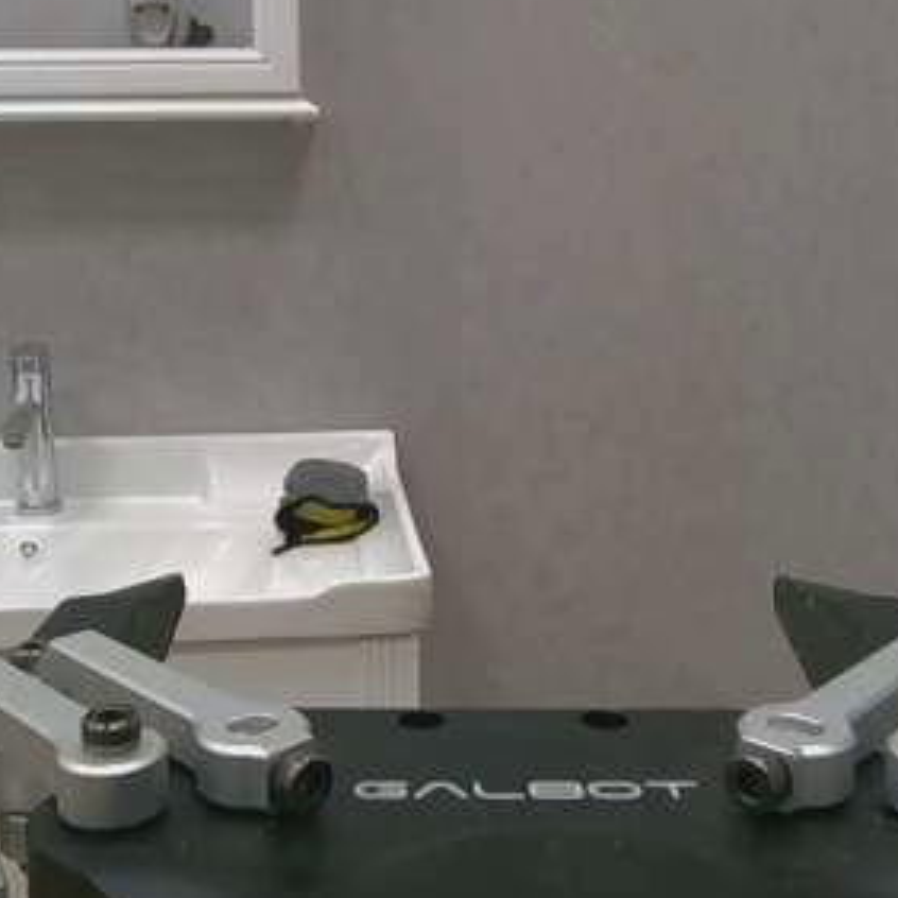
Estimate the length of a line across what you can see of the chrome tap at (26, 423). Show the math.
Physical size ≈ 19.2 cm
Opposite edges: (21, 345), (33, 513)
Size in pixels = √((33 - 21)² + (513 - 345)²) = 168 px
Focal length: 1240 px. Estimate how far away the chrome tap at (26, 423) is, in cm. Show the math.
Distance from the camera = focal length · physical size / size in pixels = 1240 · 19.2 / 168 = 141.7 cm
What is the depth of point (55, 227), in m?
1.42
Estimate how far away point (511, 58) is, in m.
1.43
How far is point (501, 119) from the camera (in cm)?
144.3
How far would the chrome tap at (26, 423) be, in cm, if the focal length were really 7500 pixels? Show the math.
Distance from the camera = focal length · physical size / size in pixels = 7500 · 19.2 / 168 = 857.1 cm
